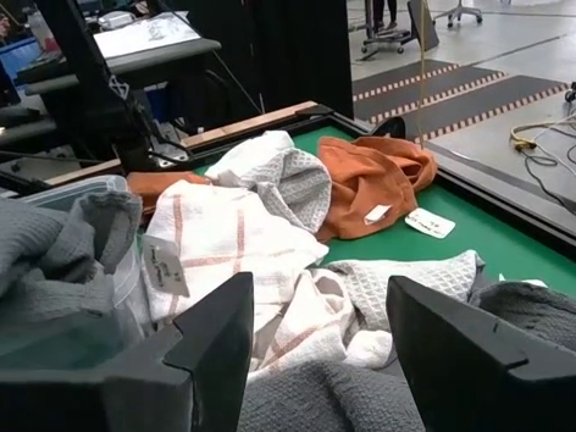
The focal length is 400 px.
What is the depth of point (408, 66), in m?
4.100
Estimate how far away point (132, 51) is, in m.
1.029
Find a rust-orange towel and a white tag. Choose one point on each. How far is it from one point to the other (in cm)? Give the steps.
Rust-orange towel: pixel (382, 169), depth ≈ 48.6 cm
White tag: pixel (422, 220), depth ≈ 46.8 cm
Difference across the image ≈ 7.6 cm
Depth difference = 48.6 − 46.8 = 1.8 cm
Total distance = √(difference across the image² + depth difference²) = √(7.6² + 1.8²) = 7.8 cm
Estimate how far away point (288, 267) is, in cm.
31.8
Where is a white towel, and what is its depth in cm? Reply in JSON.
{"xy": [265, 166], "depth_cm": 46.4}
